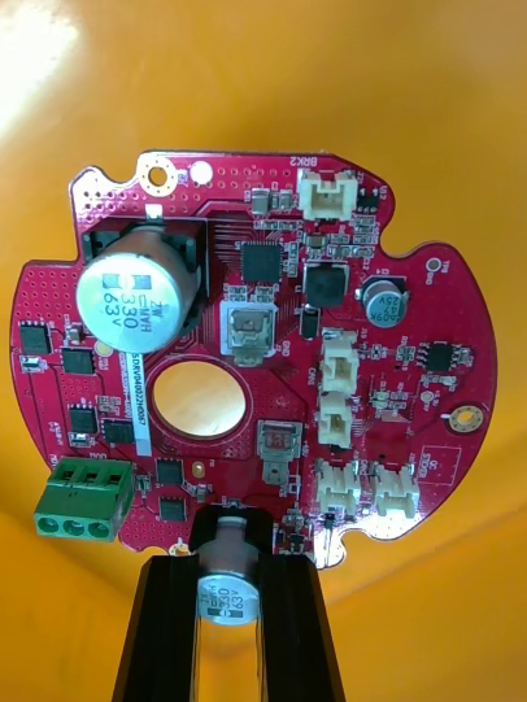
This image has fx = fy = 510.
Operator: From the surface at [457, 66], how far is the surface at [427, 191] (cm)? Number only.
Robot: 3.1
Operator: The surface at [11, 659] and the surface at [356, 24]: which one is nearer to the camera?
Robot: surface at [356, 24]
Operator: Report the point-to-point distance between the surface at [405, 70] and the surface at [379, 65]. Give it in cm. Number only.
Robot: 0.7
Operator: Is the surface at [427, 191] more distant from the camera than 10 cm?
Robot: Yep
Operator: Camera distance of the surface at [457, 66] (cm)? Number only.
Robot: 12.6
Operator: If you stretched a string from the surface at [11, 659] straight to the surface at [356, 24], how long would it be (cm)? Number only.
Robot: 21.4
